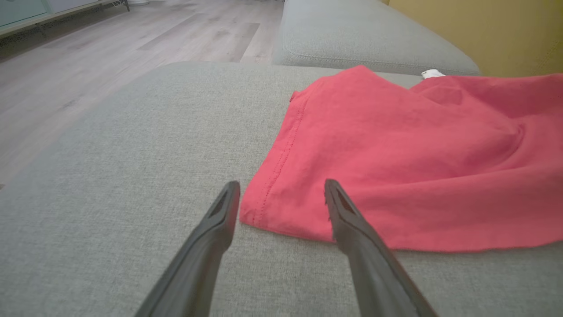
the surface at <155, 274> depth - 12.9 cm.
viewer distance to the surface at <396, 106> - 21.8 cm.
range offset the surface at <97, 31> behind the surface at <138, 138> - 146.6 cm.
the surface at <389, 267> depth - 6.3 cm.
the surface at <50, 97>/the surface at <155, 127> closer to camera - The surface at <155, 127>.
